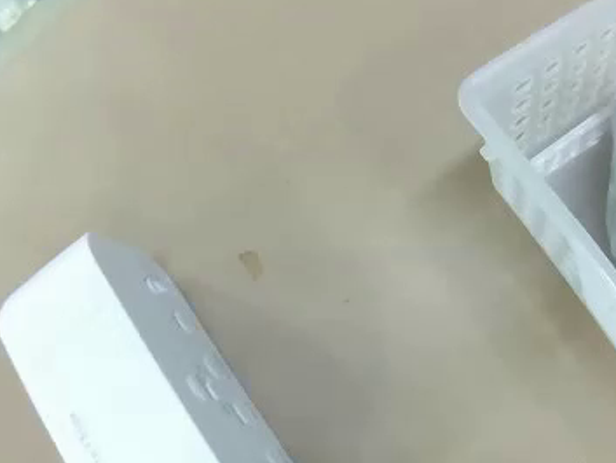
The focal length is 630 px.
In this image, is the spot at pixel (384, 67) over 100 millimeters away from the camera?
Yep.
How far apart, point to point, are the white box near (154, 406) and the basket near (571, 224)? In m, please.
Close to 0.132 meters.
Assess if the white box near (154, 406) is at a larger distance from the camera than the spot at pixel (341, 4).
Nope.
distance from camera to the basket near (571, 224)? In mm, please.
Approximately 164 millimeters.
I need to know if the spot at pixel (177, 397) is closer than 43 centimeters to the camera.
Yep.
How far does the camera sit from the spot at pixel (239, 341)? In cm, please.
25.5 centimeters from the camera.
